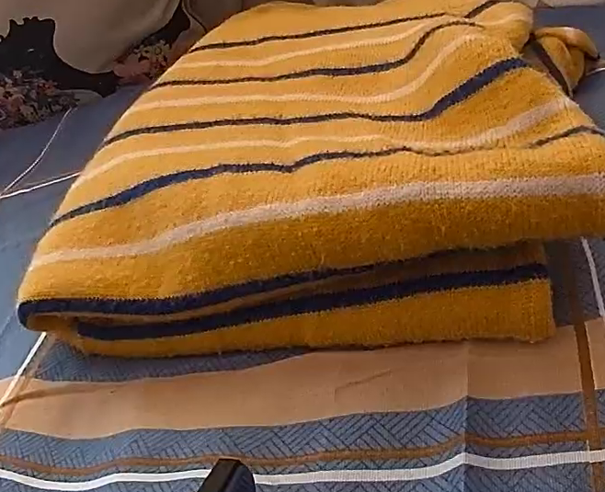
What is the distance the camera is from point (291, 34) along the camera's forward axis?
27.4 cm

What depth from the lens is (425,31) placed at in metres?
0.219

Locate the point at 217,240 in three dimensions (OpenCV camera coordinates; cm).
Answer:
(-2.5, -0.2, 16.3)

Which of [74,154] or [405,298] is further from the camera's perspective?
[74,154]

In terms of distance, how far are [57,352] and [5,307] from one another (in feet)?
0.263

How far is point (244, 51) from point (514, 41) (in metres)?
0.132

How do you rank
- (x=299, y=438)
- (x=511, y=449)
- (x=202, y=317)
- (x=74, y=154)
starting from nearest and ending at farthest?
(x=511, y=449) < (x=299, y=438) < (x=202, y=317) < (x=74, y=154)

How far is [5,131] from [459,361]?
21.16 inches

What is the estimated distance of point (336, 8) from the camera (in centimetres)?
29.8

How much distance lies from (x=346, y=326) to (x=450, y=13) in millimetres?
161

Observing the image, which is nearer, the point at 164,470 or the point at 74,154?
the point at 164,470

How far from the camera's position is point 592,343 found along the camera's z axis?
14.1 centimetres

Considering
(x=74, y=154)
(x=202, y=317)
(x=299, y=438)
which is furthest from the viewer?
(x=74, y=154)

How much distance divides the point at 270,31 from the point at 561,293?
205 mm

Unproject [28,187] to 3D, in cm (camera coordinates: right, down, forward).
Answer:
(-22.1, -5.1, 41.1)

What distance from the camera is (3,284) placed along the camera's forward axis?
295mm

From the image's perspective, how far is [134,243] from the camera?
0.182m

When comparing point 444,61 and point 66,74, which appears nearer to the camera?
point 444,61

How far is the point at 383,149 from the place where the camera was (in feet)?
0.525

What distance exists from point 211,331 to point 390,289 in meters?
0.061

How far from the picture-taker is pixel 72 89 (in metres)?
0.494

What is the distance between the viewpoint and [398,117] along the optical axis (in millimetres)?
194

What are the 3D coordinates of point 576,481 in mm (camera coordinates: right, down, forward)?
(62, 55, 111)
